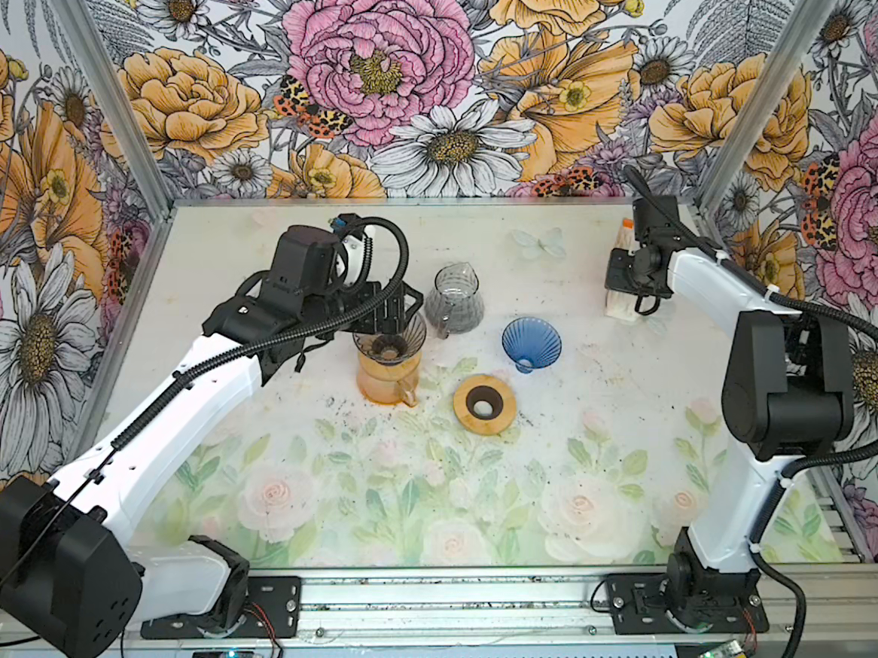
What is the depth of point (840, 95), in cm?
89.7
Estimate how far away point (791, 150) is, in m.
1.015
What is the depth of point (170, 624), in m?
0.741
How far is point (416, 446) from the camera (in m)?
0.903
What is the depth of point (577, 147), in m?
1.175
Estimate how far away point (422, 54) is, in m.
1.015
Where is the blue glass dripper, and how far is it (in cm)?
(530, 343), 97.5 cm
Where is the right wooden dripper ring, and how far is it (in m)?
(485, 428), 0.892 m
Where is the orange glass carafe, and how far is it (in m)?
(379, 383), 0.894 m
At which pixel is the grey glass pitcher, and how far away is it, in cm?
(461, 309), 98.9 cm
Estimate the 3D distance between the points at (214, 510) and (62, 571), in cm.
46.8
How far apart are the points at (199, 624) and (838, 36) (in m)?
1.234
